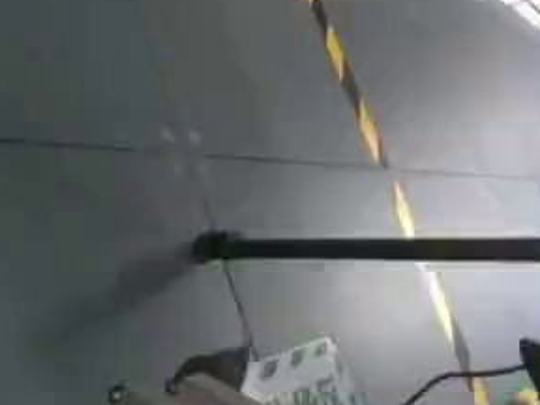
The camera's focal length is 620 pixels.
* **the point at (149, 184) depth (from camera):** 751 millimeters.
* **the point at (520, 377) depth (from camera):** 1247 millimeters.
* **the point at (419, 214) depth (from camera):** 1248 millimeters.
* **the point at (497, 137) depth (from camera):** 1920 millimeters.
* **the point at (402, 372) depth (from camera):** 948 millimeters.
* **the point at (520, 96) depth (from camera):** 2428 millimeters.
